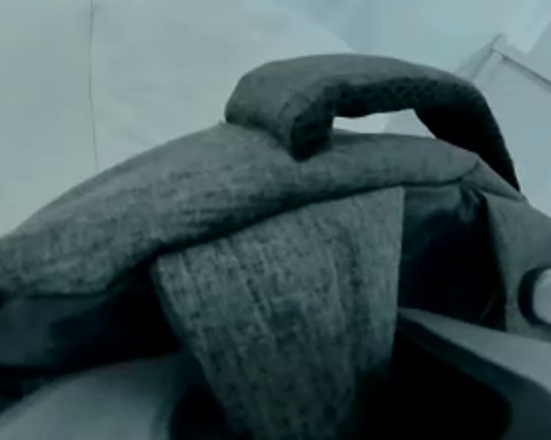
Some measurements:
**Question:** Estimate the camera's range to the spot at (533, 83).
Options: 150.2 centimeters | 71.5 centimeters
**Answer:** 71.5 centimeters

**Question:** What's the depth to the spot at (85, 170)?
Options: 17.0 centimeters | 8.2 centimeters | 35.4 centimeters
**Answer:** 35.4 centimeters

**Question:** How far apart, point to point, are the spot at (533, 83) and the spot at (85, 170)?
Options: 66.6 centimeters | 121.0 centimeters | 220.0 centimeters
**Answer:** 121.0 centimeters

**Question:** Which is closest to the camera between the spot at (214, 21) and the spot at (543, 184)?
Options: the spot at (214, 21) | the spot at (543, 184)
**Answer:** the spot at (214, 21)

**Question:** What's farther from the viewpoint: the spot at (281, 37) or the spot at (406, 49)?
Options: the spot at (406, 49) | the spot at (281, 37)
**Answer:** the spot at (406, 49)

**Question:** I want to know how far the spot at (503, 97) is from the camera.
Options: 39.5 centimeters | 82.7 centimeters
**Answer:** 82.7 centimeters

